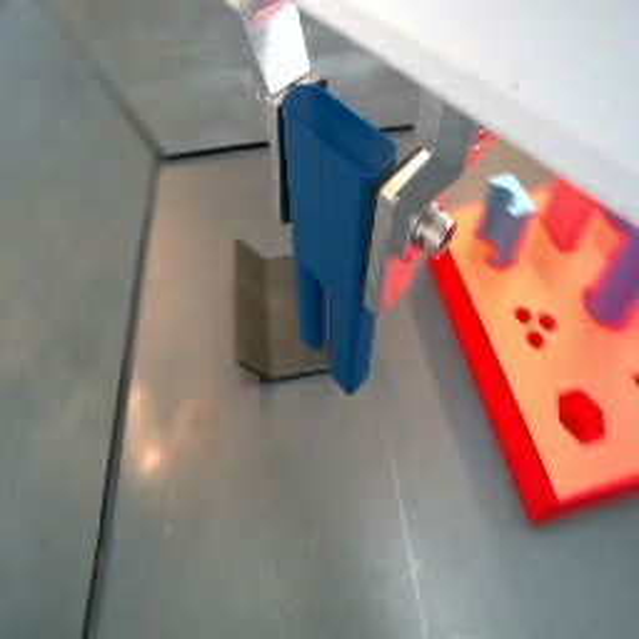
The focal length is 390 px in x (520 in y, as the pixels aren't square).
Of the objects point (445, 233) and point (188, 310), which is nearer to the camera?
point (445, 233)

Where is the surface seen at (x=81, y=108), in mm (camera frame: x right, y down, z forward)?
(-290, -201, 486)

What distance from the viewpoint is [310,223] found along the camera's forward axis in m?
0.14

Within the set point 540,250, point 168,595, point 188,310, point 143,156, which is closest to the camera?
point 168,595

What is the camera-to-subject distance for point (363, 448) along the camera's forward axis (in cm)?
34.9

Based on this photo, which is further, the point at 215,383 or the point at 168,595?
the point at 215,383

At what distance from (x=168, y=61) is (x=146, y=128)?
76 millimetres

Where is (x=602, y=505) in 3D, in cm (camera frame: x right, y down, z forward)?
(23.8, 11.3, 31.7)

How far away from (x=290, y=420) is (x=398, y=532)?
118 mm

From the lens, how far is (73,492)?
0.31 m

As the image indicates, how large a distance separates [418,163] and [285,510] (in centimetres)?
27.2

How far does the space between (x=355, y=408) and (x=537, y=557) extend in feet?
0.56

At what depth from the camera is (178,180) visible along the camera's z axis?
0.53 m

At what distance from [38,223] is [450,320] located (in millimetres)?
423

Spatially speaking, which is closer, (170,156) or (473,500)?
(473,500)

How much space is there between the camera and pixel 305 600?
0.971ft

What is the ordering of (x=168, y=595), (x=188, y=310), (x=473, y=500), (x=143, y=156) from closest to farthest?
(x=168, y=595), (x=473, y=500), (x=188, y=310), (x=143, y=156)

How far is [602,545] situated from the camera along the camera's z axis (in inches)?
11.97

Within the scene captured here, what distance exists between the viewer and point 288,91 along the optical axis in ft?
0.43

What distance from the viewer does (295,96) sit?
126 mm

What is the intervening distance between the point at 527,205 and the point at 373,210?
28.2cm

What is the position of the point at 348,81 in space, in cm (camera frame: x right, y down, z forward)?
(5.1, -25.4, 54.7)

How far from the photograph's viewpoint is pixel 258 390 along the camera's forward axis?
0.38 meters
